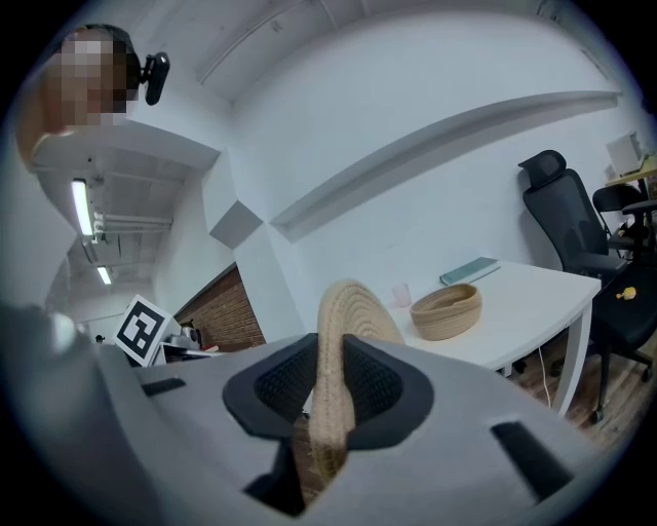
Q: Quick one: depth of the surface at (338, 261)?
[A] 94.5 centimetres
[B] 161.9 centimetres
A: A
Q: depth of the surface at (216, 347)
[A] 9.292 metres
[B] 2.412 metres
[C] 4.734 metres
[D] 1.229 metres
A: D
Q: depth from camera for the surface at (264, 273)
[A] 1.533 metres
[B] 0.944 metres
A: B
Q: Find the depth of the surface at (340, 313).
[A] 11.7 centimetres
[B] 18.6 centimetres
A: A
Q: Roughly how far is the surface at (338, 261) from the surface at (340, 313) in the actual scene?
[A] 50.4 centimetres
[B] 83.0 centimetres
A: B
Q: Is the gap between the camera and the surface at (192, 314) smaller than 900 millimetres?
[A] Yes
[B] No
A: B
